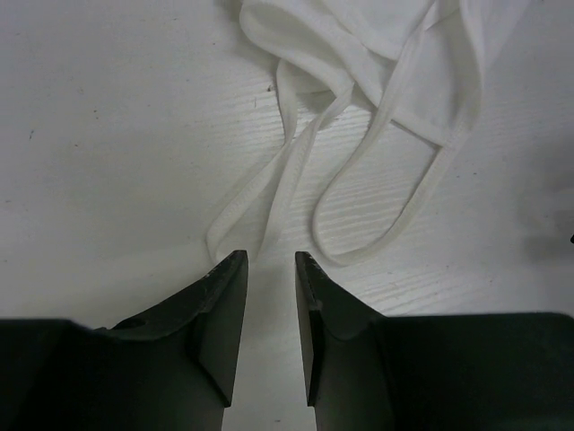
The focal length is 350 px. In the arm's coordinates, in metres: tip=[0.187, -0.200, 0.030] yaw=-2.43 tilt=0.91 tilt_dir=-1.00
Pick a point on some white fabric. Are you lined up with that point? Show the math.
White fabric: at (419, 56)
Going straight down, the gripper lands at: (263, 254)
Error right in the picture ~ 0.082 m
Error up in the picture ~ 0.101 m
Picture right, in the arm's axes = (cos(yaw), sin(yaw)) = (cos(-2.43), sin(-2.43)) = (-0.757, -0.653)
Picture up, in the arm's axes = (-sin(yaw), cos(yaw)) = (0.653, -0.757)
Move = error right * picture right + error up * picture up = 0.082 * (-0.757, -0.653) + 0.101 * (0.653, -0.757) = (0.004, -0.130) m
Target = tip + move = (0.187, -0.200) + (0.004, -0.130) = (0.191, -0.330) m
Distance to move = sqrt(0.004**2 + (-0.130)**2) = 0.130 m
Lined up (within 0.02 m)? 0.130 >= 0.02, so no
